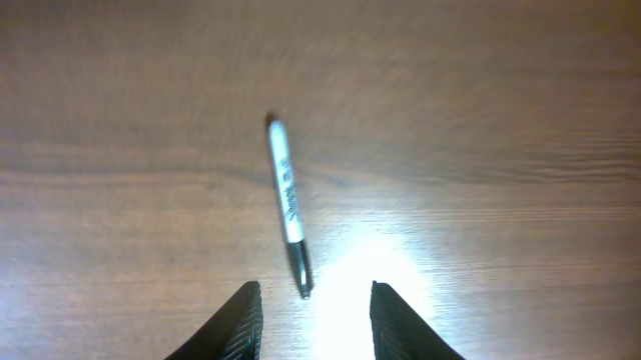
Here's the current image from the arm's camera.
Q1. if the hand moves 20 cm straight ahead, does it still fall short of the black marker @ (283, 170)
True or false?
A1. false

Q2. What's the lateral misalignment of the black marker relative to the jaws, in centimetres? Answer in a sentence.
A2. The lateral shift required before the jaws line up with the black marker is 2.4 cm to the left.

